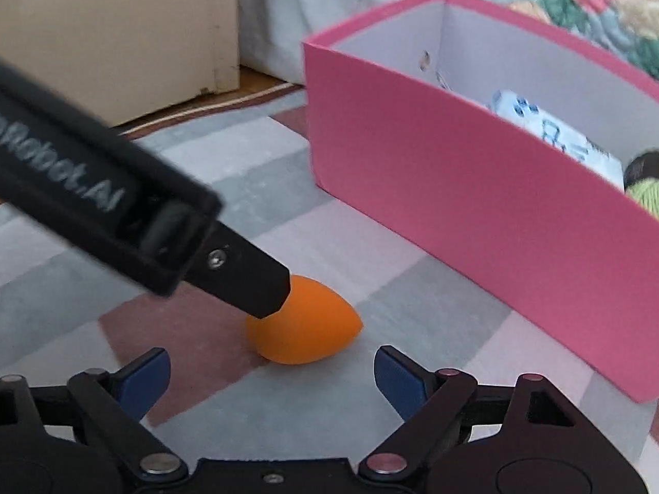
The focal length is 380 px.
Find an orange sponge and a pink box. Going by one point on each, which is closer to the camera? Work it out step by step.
Orange sponge: at (316, 324), depth: about 15.6 cm
Pink box: at (416, 154), depth: about 17.6 cm
Comparison: 15.6 < 17.6
Closer: orange sponge
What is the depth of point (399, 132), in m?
0.17
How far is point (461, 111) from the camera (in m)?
0.14
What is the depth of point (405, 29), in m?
0.24
